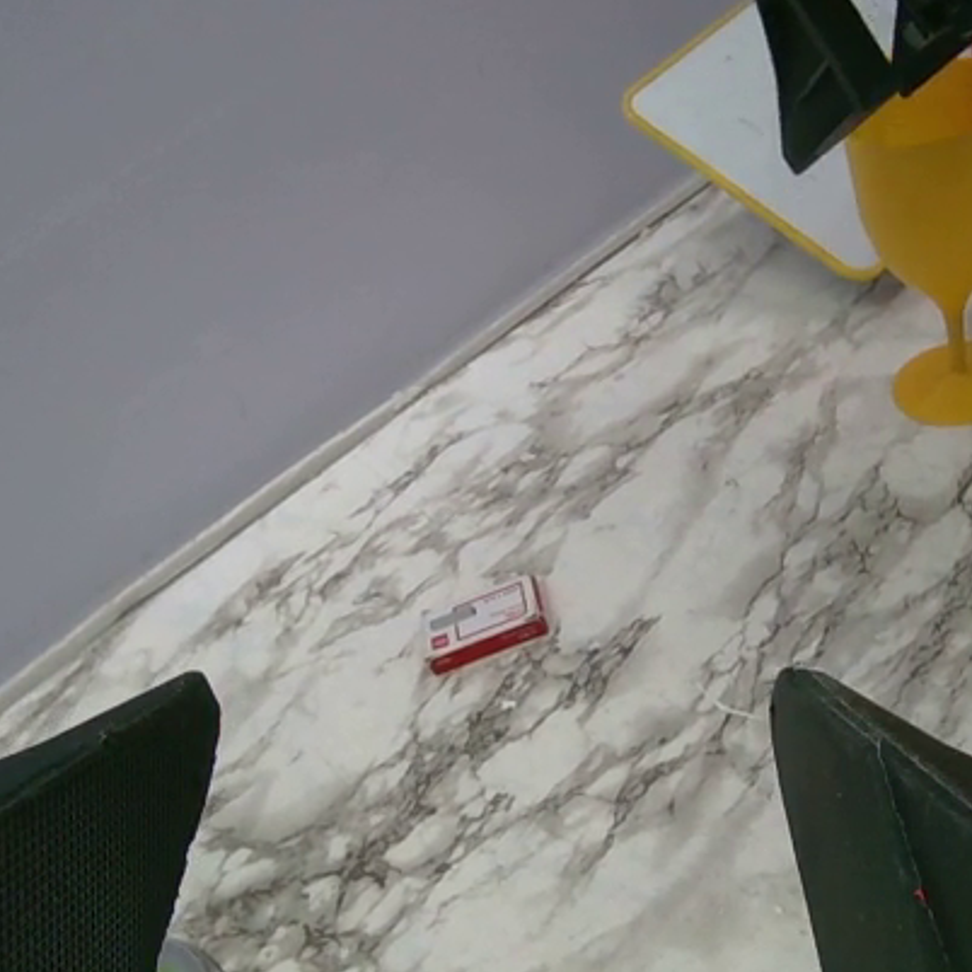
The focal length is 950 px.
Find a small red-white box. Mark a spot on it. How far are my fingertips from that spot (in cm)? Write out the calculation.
Where the fingertips would meet: pixel (494, 691), depth ≈ 14.9 cm
Small red-white box: pixel (501, 620), depth ≈ 52.1 cm
Forward = object depth - fingertip depth = 52.1 - 14.9 = 37.2 cm
Right of the fingertips ≈ -1.4 cm
Down from the fingertips ≈ 0.7 cm
Distance = √(forward² + right² + down²) = √(37.2² + (-1.4)² + 0.7²) = 37.2 cm
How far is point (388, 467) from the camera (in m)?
0.694
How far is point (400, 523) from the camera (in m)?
0.640
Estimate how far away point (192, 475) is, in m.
0.713
